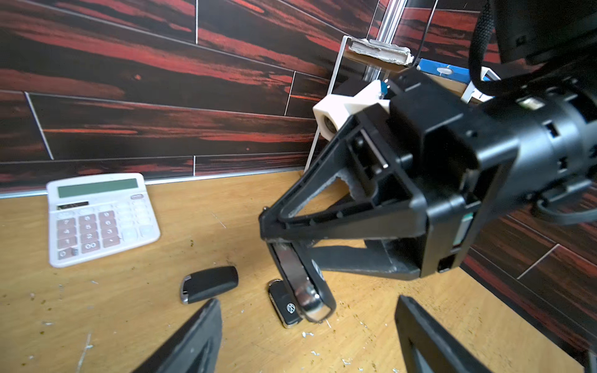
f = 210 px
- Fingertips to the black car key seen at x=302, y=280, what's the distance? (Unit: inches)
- It measures 0.4 inches.
